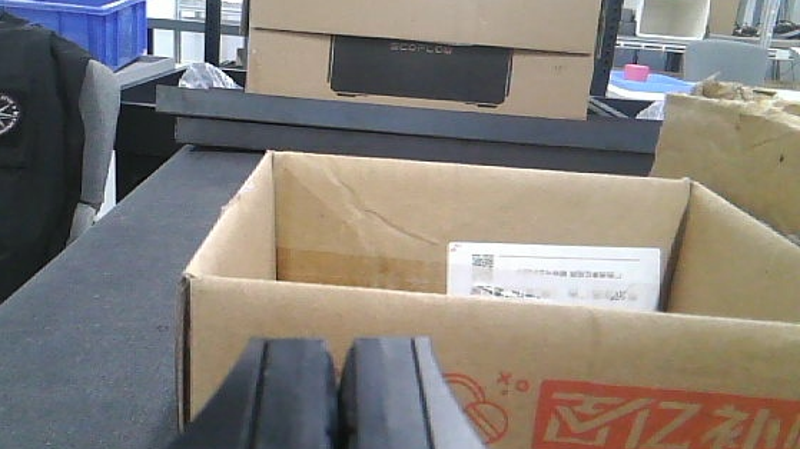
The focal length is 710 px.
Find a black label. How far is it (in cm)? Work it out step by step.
Pixel: (365, 65)
Edges: (331, 63), (508, 77)
Size in pixels = sqrt((508 - 331)^2 + (77 - 63)^2) = 178 px
Physical size ≈ 24.8 cm
Distance from the camera = focal length * physical size / size in pixels = 710 * 24.8 / 178 = 98.9 cm
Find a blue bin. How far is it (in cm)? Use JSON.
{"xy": [123, 32], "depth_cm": 181.6}
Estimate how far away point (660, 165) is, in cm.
42.4
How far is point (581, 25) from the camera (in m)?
0.95
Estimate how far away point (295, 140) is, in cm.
103.7
